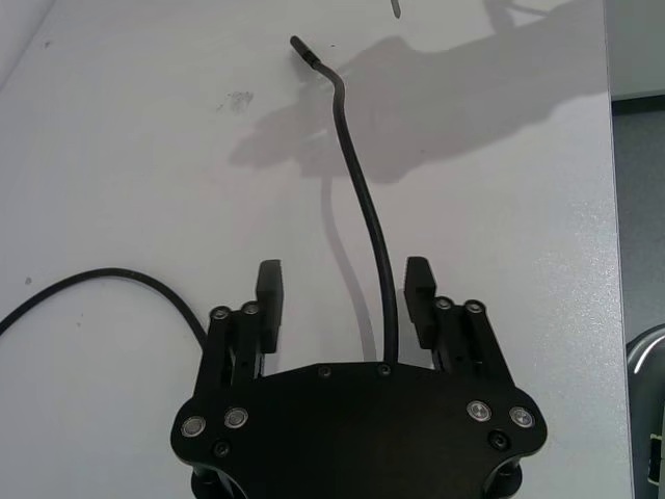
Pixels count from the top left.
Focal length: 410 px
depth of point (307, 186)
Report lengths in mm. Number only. 265
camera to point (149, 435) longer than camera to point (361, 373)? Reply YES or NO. YES
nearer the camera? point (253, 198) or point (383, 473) point (383, 473)
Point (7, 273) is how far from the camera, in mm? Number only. 313
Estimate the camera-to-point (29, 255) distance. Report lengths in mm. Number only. 314
